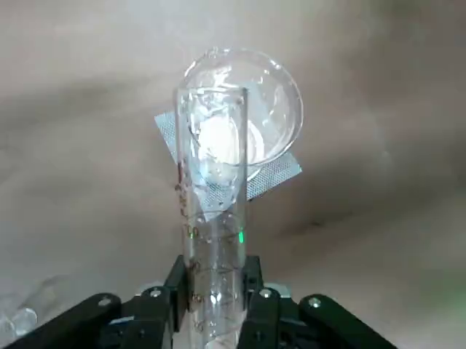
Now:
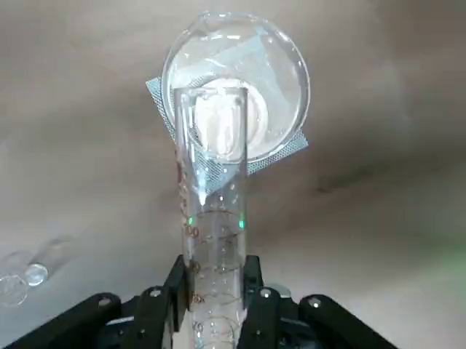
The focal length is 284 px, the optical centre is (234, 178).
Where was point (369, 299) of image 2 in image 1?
hidden
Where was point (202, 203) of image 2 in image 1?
moved
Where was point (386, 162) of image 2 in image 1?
[374, 196]
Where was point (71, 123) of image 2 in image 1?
[77, 164]
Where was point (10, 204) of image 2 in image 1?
[7, 244]
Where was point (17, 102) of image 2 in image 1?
[28, 145]
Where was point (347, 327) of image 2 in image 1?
on the gripper
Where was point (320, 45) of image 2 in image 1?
[304, 95]
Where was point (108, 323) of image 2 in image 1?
on the gripper
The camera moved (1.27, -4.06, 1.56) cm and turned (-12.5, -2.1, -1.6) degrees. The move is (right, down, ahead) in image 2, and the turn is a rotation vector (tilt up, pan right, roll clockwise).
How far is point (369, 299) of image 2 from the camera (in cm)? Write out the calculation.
Match in image 1: hidden, so can't triangulate
Depth by eye ≈ 45.6 cm
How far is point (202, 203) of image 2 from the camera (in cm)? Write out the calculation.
Match in image 1: it moved, so can't triangulate
Depth by eye ≈ 12.8 cm
